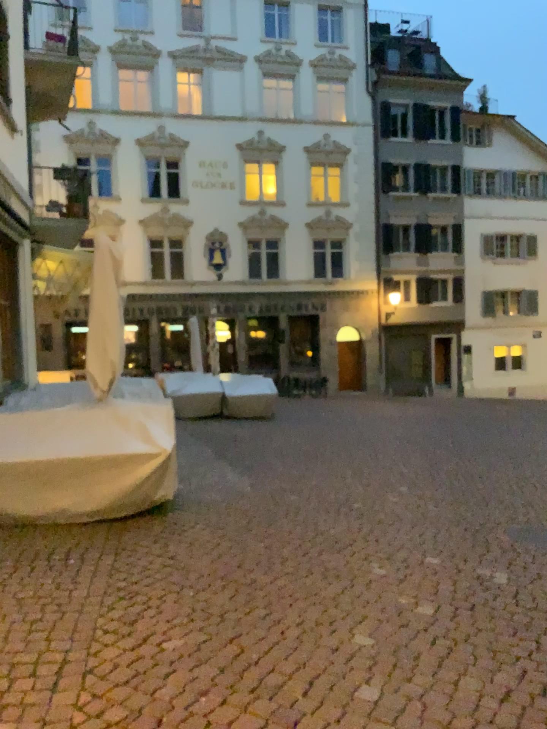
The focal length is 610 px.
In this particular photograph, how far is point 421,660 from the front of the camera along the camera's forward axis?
2.78 metres

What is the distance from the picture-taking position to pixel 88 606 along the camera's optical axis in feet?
10.8

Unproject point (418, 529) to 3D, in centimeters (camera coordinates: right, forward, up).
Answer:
(117, 489, -139)

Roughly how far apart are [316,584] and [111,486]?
1935 millimetres

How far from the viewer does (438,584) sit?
3764 mm

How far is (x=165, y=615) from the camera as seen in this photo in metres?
3.20

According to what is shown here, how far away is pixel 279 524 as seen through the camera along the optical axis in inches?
193

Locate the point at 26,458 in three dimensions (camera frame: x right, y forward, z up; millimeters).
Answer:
(-1914, 4750, -792)

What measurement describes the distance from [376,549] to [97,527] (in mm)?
2125

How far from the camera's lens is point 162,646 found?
9.38 ft

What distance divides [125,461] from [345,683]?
2.88m

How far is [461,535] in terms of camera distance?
4785 mm

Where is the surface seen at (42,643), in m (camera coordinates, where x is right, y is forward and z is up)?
(-1.08, 2.89, -1.35)

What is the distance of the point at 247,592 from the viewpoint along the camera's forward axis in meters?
3.53

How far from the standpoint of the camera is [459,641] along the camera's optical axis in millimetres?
2996
